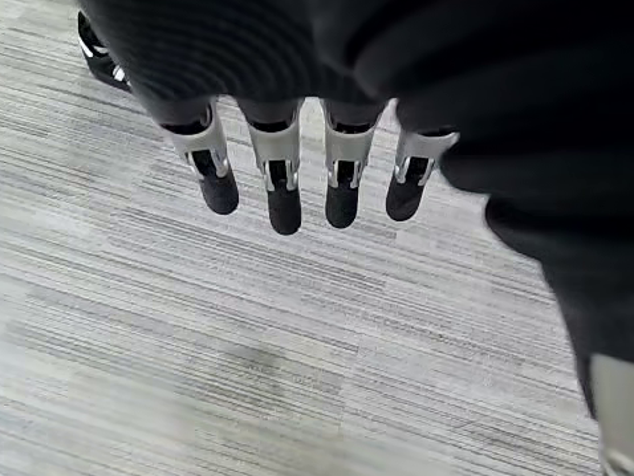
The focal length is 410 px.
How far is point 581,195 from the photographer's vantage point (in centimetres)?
6.5

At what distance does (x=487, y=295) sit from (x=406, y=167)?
22.42 inches

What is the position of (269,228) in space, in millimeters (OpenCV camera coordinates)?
(-77, -14, 681)

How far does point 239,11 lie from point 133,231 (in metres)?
0.645

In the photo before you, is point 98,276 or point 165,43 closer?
point 165,43

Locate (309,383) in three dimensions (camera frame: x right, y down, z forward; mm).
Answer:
(-10, 204, 564)

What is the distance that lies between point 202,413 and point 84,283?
263 millimetres

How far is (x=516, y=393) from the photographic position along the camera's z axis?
1.912 ft

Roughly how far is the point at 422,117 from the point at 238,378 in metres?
0.546

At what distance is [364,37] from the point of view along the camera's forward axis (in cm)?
6.6

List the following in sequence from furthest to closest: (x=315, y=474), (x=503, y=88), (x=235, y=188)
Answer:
(x=315, y=474) → (x=235, y=188) → (x=503, y=88)

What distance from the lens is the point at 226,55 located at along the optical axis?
3.15 inches

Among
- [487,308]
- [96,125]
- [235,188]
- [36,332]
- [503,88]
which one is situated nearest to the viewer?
[503,88]

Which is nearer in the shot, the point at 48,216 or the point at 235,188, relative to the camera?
the point at 235,188

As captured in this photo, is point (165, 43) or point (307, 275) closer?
point (165, 43)

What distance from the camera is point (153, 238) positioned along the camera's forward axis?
2.137ft

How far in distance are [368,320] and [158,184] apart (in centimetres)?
41.0

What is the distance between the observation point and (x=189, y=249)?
64.7 cm

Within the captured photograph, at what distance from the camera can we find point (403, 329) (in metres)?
0.616

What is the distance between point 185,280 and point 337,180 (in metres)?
0.506

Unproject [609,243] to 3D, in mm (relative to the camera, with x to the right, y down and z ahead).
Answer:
(45, 1, 65)

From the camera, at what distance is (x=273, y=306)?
615mm

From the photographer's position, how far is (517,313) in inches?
25.43
